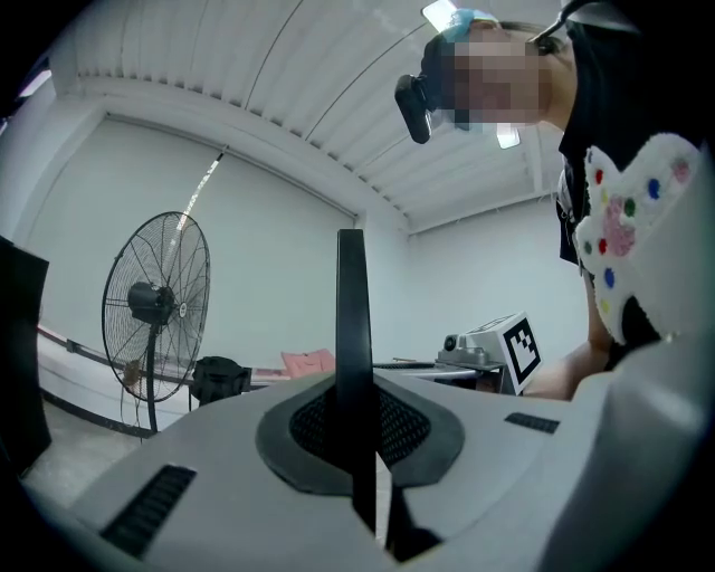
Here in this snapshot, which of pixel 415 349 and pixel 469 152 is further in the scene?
pixel 415 349

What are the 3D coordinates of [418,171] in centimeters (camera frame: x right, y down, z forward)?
(76.9, -139.5, 175.3)

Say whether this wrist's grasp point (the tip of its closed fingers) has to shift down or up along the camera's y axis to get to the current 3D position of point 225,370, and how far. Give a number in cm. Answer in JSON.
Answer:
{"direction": "down", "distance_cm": 55.9}

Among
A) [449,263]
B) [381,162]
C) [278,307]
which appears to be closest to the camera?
[278,307]

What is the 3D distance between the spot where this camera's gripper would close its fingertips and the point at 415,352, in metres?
2.391

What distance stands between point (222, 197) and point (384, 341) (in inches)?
91.60

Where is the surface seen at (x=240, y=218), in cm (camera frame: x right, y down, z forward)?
(-103.9, -61.3, 130.0)

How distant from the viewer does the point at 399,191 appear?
211.9 centimetres

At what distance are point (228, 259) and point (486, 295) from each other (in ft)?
8.935

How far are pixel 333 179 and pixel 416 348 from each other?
2.392 meters

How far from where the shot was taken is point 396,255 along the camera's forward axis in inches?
94.83

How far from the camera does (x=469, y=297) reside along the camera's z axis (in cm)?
187.6

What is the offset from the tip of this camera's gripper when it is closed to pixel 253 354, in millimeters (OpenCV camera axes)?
(-881, 538, 1146)

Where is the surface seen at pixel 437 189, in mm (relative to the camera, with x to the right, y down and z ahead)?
(1101, -1295, 1949)

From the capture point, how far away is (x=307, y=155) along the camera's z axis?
150.3cm

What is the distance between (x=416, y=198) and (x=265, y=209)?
6.455 feet

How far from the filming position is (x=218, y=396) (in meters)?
0.848

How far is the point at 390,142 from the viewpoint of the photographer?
1.446 meters

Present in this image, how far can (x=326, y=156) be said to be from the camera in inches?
64.95

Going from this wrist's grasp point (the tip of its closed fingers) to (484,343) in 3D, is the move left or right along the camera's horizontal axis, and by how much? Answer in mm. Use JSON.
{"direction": "right", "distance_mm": 116}

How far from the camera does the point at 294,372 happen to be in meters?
1.009

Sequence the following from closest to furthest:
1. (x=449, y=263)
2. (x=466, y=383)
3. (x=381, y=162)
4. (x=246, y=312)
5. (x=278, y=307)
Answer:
(x=466, y=383), (x=246, y=312), (x=278, y=307), (x=381, y=162), (x=449, y=263)

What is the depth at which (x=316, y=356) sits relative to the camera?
1.426 m

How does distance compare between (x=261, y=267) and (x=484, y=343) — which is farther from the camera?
(x=261, y=267)

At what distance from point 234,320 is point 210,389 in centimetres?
56.5

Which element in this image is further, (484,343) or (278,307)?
(278,307)

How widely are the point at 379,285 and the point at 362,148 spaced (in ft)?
5.325
